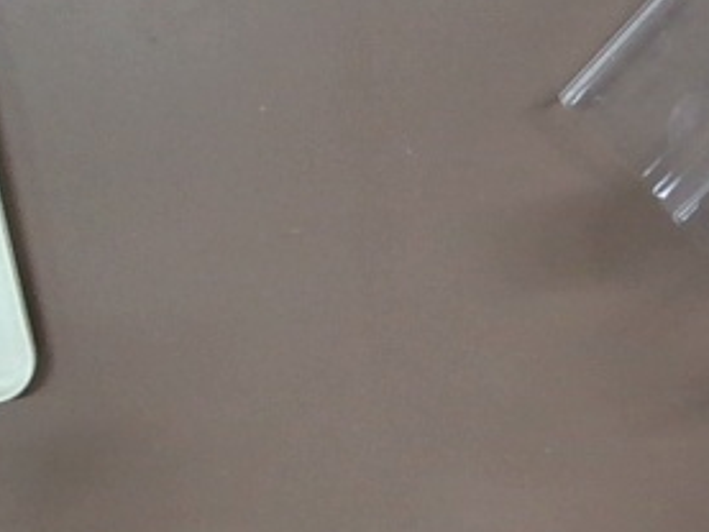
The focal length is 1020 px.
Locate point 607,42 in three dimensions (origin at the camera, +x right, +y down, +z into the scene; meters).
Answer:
(0.143, -0.128, 0.574)

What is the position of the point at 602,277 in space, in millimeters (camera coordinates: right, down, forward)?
(150, 6, 608)

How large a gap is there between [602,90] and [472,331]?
0.166m

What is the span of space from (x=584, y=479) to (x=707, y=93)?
25.7 centimetres

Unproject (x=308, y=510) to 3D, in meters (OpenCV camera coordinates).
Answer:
(-0.031, 0.163, 0.680)

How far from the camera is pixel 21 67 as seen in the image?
2.055 feet

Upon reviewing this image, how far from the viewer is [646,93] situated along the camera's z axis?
577mm

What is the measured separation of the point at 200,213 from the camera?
25.00 inches

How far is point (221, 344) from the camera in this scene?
0.656 meters

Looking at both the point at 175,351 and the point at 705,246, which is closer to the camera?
the point at 705,246

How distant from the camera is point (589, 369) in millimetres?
625

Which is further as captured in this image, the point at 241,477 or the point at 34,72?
the point at 241,477

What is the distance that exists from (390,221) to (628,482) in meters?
0.231

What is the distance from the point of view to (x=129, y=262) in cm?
65.0

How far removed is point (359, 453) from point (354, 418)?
0.026 metres

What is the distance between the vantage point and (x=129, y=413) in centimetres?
67.8

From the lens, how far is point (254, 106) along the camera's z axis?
613mm

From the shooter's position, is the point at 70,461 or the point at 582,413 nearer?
the point at 582,413

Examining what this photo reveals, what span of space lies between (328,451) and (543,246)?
0.640 feet

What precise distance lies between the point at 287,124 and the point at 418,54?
8.6 centimetres

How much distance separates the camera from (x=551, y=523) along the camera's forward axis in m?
0.658
